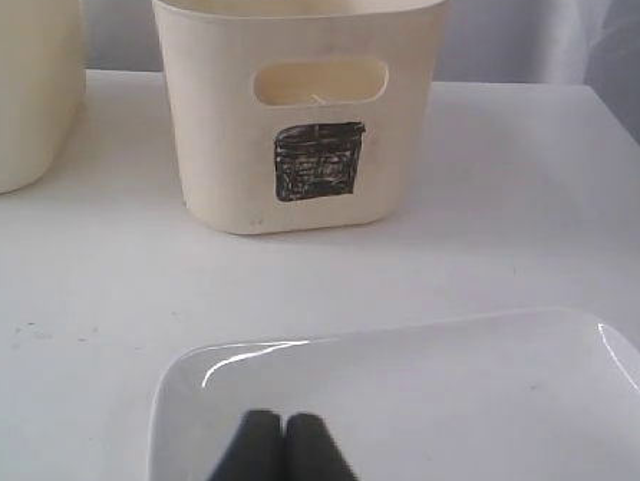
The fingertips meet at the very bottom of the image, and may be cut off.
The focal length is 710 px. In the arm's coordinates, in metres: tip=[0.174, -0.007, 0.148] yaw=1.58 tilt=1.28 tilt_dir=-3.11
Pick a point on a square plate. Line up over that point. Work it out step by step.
Square plate: pixel (521, 442)
Going straight down, the gripper lands: below the picture
Error right in the picture ≈ 0.107 m
Error up in the picture ≈ 0.141 m
Picture right, in the arm's axes = (cos(yaw), sin(yaw)) = (cos(1.58), sin(1.58)) = (-0.009, 1.000)
Picture up, in the arm's axes = (-sin(yaw), cos(yaw)) = (-1.000, -0.009)
Move = error right * picture right + error up * picture up = 0.107 * (-0.009, 1.000) + 0.141 * (-1.000, -0.009) = (-0.142, 0.106) m
New position = tip + move = (0.174, -0.007) + (-0.142, 0.106) = (0.032, 0.099) m
Length of the move = sqrt((-0.142)^2 + 0.106^2) = 0.177 m
Lined up to begin with (within 0.02 m)? 0.177 >= 0.02, so no
